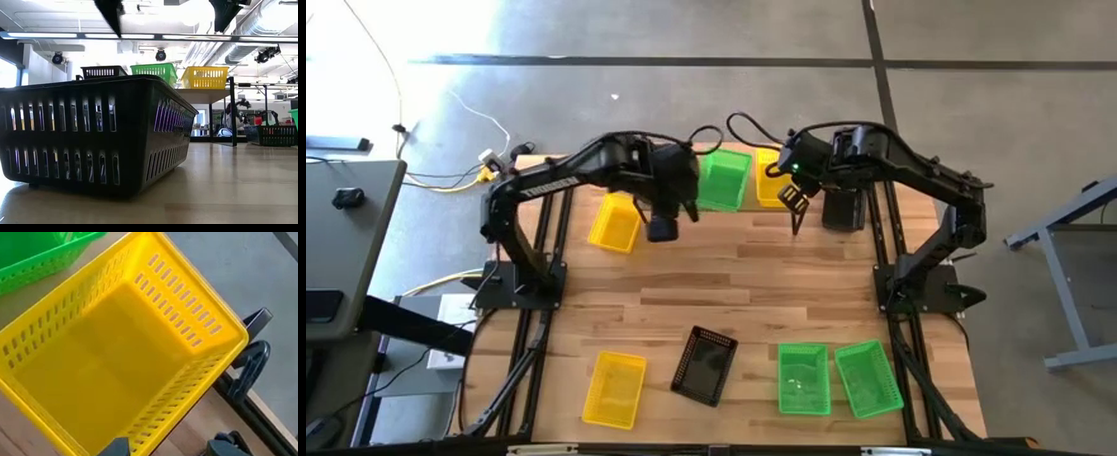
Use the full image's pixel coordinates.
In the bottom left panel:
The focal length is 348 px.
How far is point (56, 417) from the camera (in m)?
0.258
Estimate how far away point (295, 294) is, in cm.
165.8
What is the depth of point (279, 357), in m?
1.572
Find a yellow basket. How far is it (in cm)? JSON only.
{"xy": [110, 359], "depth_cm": 27.9}
